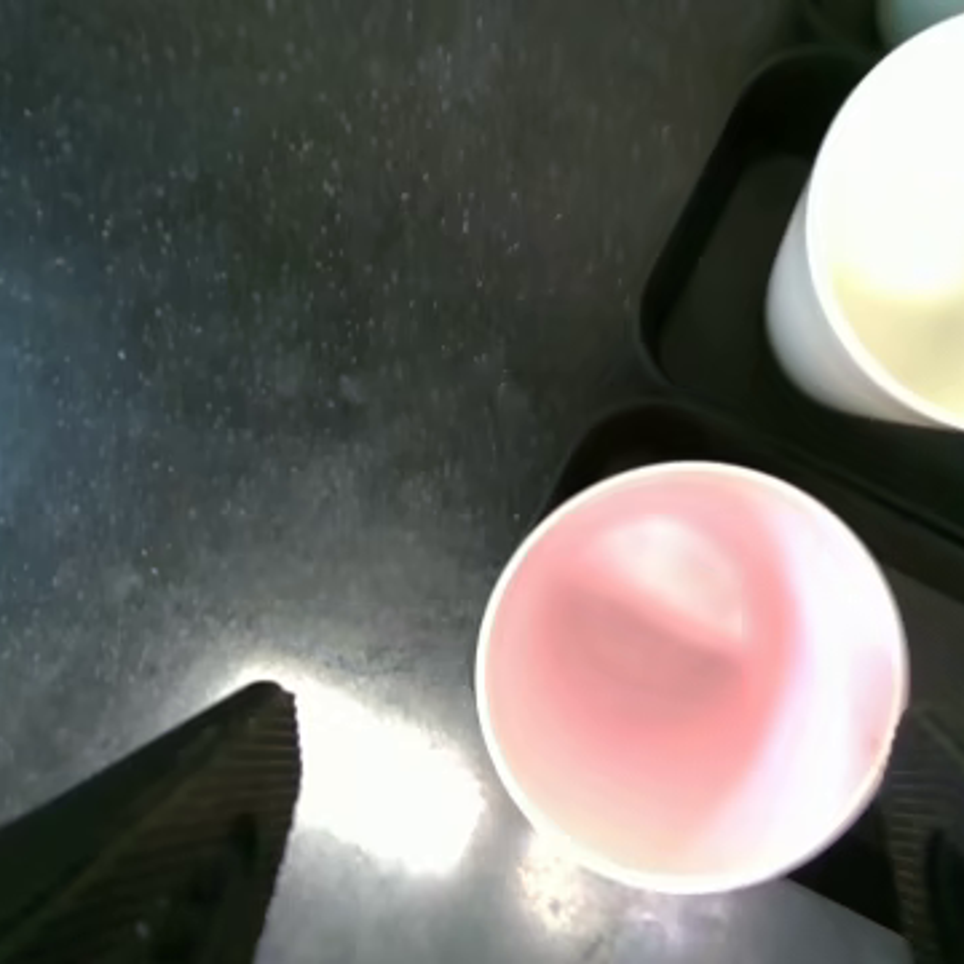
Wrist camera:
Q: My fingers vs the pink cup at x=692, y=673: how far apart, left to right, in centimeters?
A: 2.4 centimeters to the right
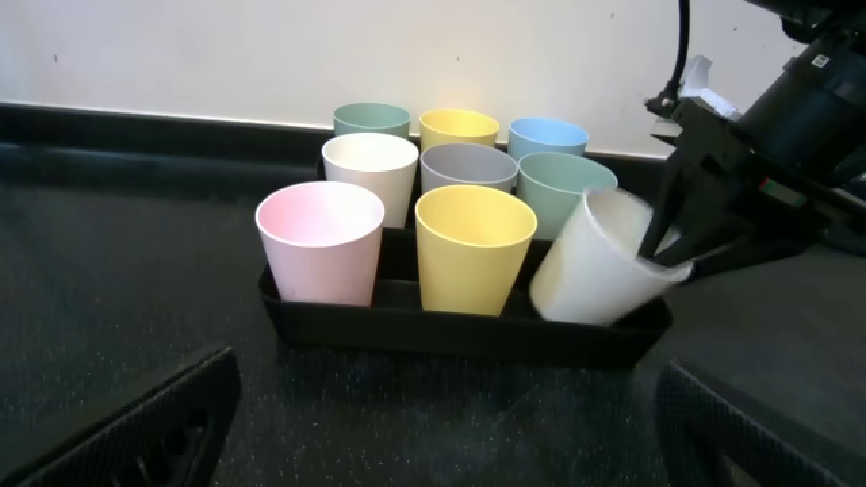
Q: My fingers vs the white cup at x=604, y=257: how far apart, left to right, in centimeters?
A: 9.4 centimeters to the right
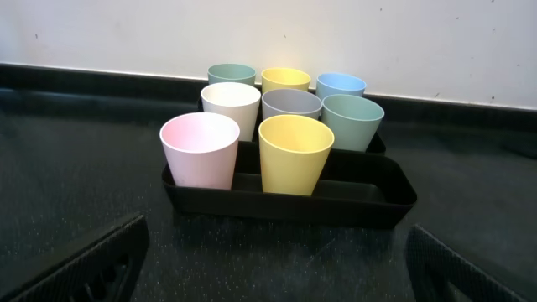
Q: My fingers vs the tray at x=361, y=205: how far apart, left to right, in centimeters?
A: 8.9 centimeters to the right
